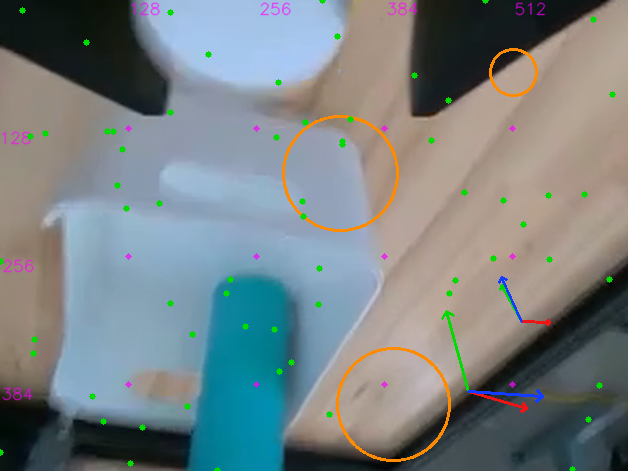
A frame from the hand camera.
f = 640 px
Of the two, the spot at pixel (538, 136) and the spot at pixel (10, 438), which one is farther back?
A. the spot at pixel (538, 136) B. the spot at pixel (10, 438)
B
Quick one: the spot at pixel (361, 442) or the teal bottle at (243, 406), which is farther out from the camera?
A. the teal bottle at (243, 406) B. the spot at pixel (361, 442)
B
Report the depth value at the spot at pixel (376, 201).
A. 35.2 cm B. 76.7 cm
A
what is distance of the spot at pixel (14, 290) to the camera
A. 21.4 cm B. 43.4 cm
B
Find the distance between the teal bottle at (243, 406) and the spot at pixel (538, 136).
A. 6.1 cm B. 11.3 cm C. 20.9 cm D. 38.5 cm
C
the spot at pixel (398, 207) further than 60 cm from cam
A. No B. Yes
A
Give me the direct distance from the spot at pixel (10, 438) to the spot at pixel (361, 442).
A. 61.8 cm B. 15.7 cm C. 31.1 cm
C
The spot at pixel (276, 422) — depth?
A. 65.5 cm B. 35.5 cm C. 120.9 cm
B
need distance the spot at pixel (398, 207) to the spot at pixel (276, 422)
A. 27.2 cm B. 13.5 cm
B
